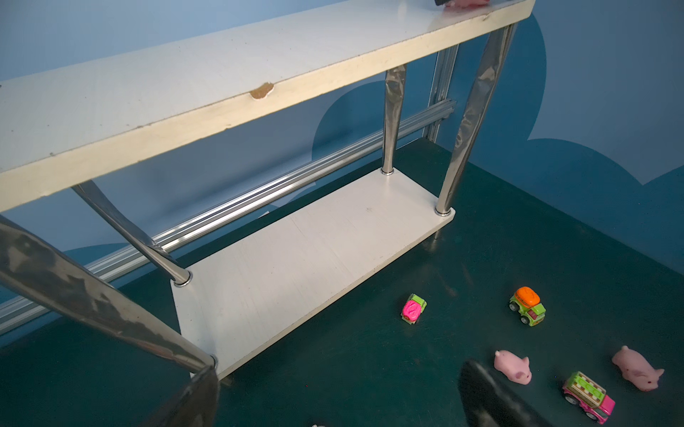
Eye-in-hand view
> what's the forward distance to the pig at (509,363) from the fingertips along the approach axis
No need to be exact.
6 inches
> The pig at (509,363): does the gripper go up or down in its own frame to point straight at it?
down
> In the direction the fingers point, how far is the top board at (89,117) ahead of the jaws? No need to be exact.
3 inches
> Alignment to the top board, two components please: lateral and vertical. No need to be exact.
left: 5 inches; up: 3 inches
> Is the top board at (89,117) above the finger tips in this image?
yes
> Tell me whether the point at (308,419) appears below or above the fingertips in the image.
below
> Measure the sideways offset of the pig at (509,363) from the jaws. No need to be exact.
right: 10 inches
